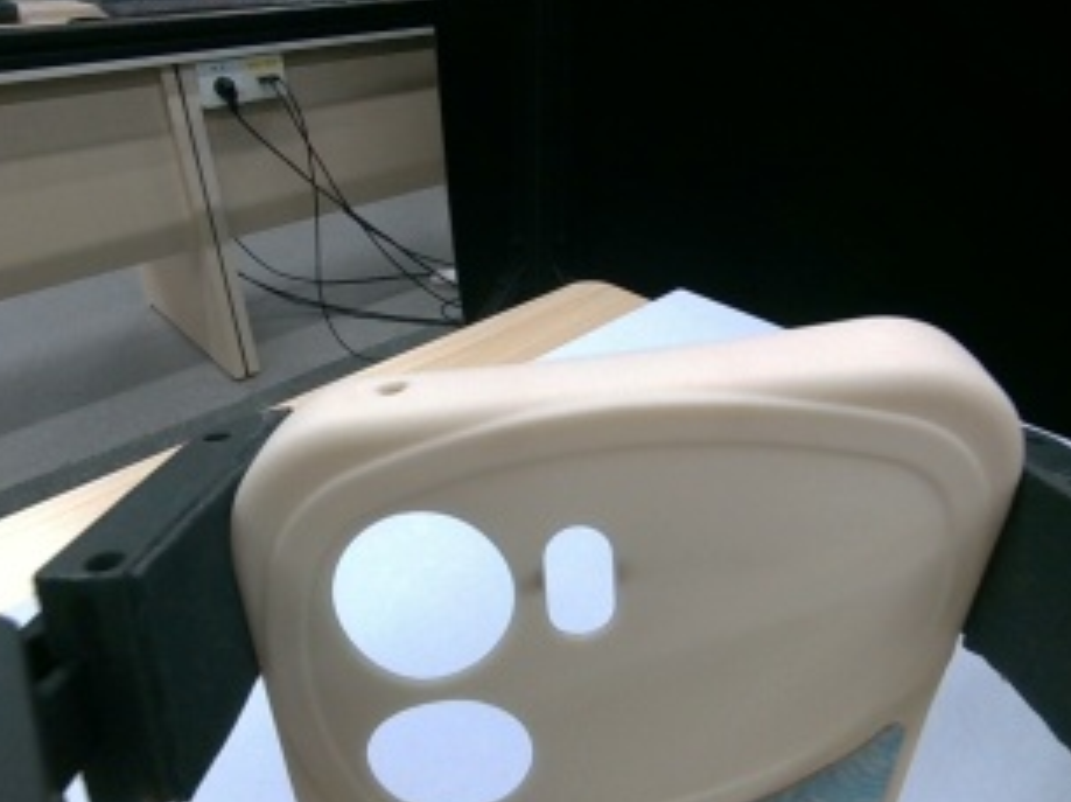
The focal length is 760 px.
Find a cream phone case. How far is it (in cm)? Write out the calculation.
Position in the image: (694, 555)
Endpoints: (240, 578), (985, 563)
Apparent size = sqrt((985 - 240)^2 + (578 - 563)^2) = 745 px
Actual size ≈ 8.0 cm
Distance from the camera = focal length * actual size / apparent size = 760 * 8.0 / 745 = 8.2 cm
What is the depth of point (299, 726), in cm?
8.5
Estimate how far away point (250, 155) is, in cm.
154.7
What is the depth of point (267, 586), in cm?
7.7
